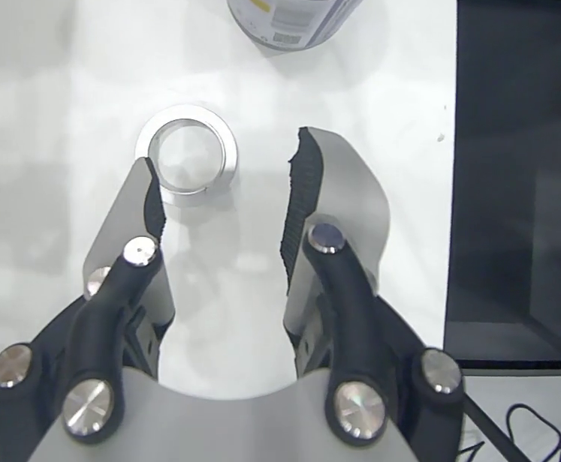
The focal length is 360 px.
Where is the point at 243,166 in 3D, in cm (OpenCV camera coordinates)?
(-1.9, -3.2, 17.6)

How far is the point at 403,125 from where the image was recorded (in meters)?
0.181

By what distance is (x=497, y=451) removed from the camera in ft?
3.163

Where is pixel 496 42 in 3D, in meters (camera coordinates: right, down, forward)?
(0.425, -0.364, 0.670)

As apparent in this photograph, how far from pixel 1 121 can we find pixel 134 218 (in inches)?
5.11

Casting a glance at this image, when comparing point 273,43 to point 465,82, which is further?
point 465,82

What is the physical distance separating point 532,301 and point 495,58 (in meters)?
0.511

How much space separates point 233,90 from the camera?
0.167 metres

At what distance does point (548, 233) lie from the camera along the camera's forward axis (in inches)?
30.83

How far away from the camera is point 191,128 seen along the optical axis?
169 millimetres

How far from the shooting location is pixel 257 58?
0.541ft

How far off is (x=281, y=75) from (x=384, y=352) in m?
0.137

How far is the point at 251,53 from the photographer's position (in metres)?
0.164

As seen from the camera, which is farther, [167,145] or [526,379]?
[526,379]

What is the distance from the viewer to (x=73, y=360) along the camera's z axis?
0.223 ft

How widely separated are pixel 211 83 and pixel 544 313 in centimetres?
92.4

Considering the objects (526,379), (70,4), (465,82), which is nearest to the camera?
(70,4)
